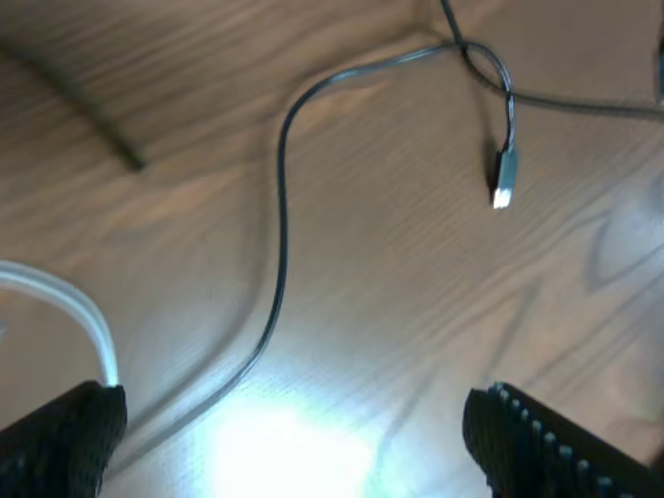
| the plug at (508, 157) fingertip range (cm) | 28.9 |
